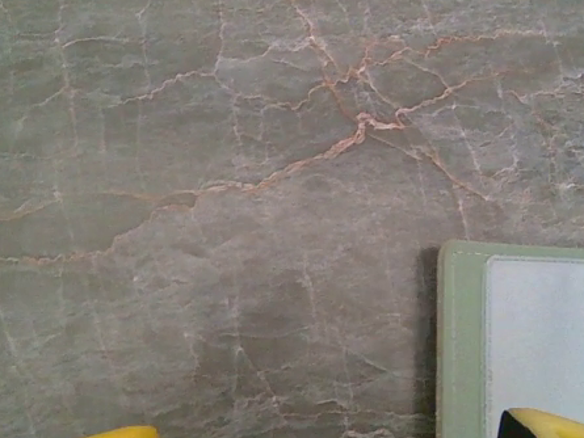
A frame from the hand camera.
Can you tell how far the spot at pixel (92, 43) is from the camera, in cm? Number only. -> 15.3
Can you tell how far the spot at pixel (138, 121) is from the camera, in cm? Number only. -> 15.0
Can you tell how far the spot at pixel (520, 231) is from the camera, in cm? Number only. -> 15.4
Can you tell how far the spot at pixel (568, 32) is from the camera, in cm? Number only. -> 16.7
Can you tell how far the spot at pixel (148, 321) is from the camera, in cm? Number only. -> 14.1
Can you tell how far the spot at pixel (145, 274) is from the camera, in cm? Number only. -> 14.3
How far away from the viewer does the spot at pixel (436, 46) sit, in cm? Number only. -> 16.2
